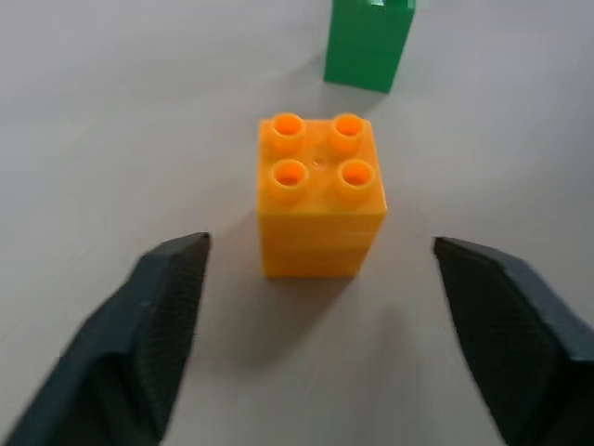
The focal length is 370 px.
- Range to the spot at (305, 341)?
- About 10.3 centimeters
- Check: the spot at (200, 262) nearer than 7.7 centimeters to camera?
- Nope
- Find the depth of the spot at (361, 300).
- About 10.9 centimeters
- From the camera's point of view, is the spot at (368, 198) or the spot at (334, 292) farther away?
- The spot at (334, 292)
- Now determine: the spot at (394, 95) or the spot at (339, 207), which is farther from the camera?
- The spot at (394, 95)
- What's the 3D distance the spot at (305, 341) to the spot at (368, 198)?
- About 4.5 centimeters
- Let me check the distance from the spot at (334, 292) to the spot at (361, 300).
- About 0.8 centimeters
